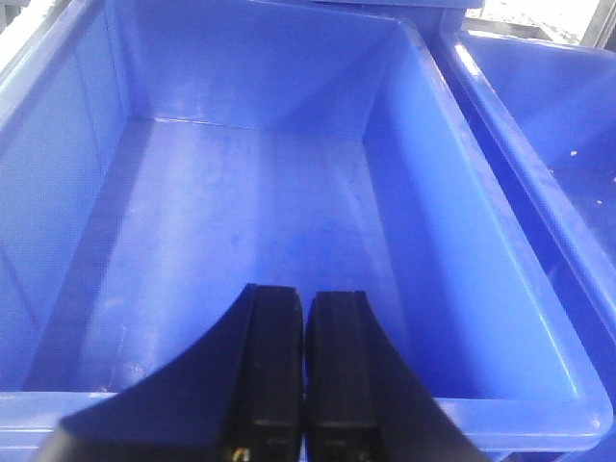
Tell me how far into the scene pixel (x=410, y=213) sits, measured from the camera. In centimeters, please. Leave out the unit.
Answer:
46.2
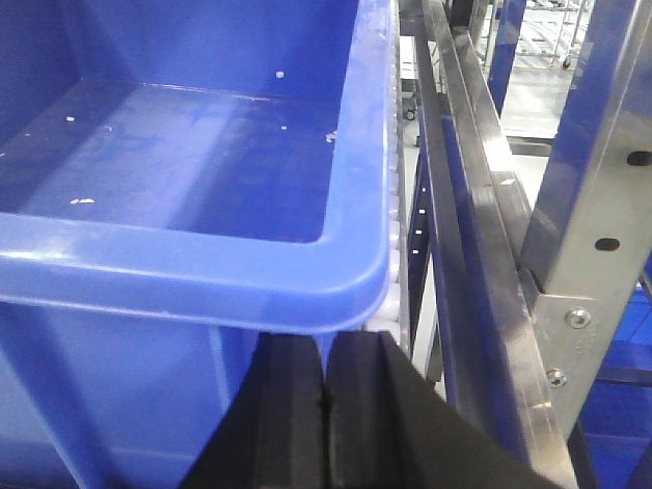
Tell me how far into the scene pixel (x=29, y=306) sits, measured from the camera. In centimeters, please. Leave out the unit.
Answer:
12.7
